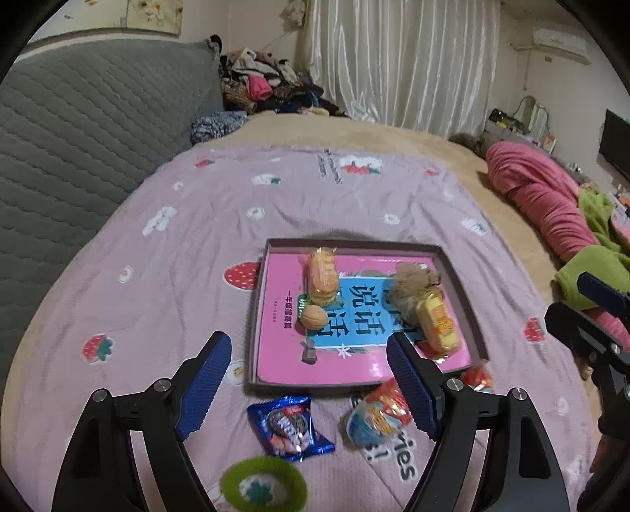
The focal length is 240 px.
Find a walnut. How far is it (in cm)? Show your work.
Location: (314, 317)
Endpoints: (300, 316), (327, 319)
Span in the image = √((327 − 300)² + (319 − 316)²) = 27 px
True span ≈ 3.3 cm
Distance = focal length × true span / span in the image = 240 × 3.3 / 27 = 29.3 cm
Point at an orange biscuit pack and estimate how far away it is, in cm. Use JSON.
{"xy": [323, 276], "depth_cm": 33.1}
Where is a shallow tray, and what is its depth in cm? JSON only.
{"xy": [457, 286], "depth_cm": 33.8}
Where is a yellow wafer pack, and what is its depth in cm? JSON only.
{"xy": [439, 323], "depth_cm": 26.9}
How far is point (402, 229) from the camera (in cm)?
45.0
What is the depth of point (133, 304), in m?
0.291
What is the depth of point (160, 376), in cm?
22.9
